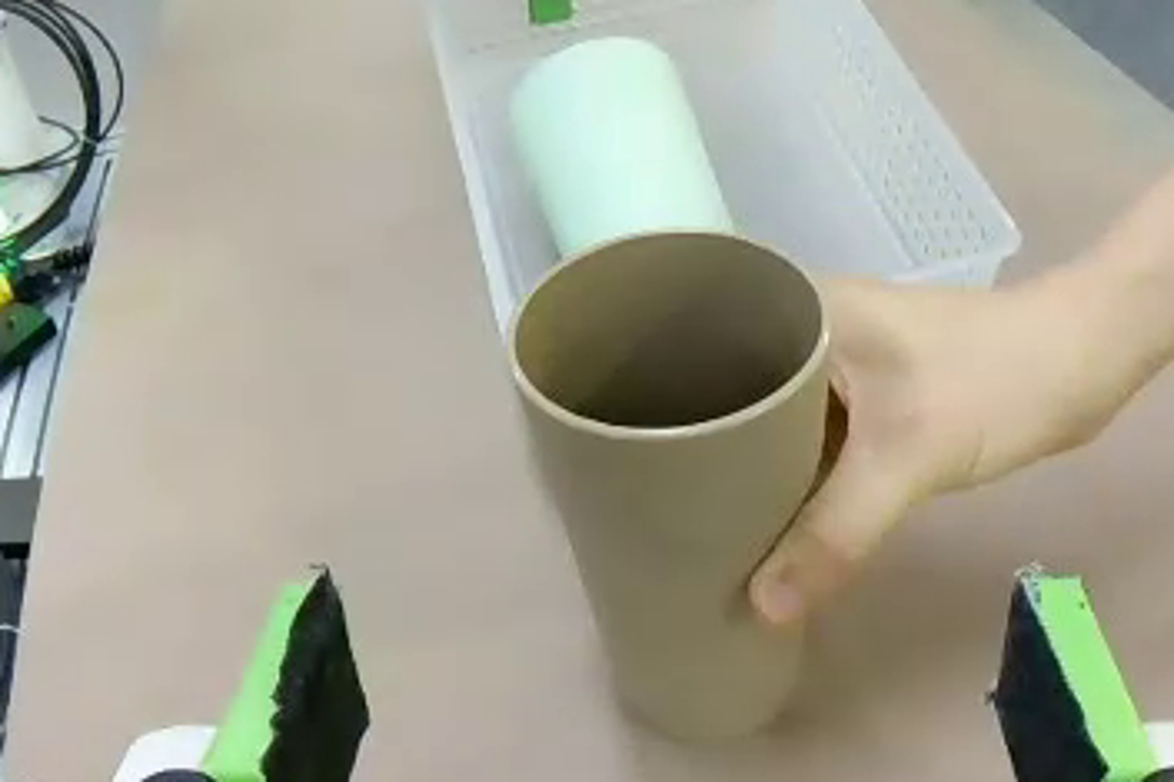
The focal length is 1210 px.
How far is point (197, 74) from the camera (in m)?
0.853
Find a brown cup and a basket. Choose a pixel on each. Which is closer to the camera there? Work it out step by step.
Brown cup: pixel (673, 354), depth ≈ 35.9 cm
Basket: pixel (843, 171), depth ≈ 64.2 cm
Depths: 35.9 < 64.2
Closer to the camera: brown cup
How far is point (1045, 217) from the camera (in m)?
0.605
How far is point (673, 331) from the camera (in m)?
0.355
